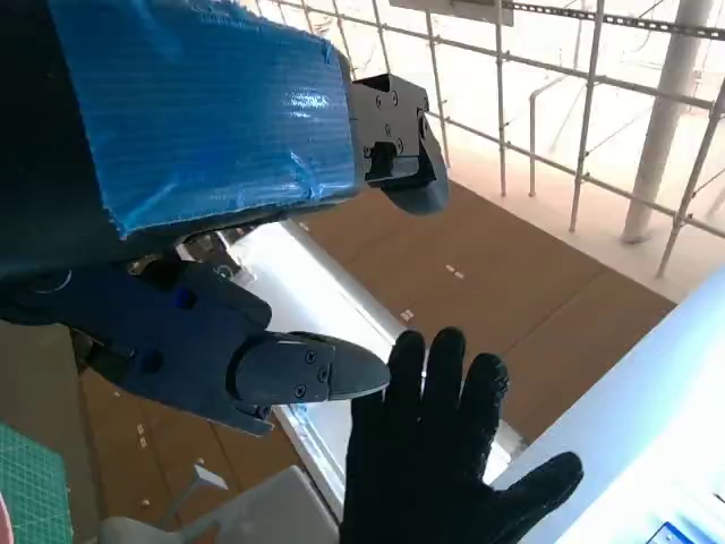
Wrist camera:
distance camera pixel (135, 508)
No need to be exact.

The camera sees pixel (135, 508) at a depth of 6 feet.

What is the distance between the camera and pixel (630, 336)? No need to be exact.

The z-distance from the camera to pixel (630, 336) is 6 feet.

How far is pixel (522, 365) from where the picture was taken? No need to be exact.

Along the camera's viewing axis, pixel (522, 365) is 6 feet out.

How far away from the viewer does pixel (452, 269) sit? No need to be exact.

From the lens, pixel (452, 269) is about 8 feet away.

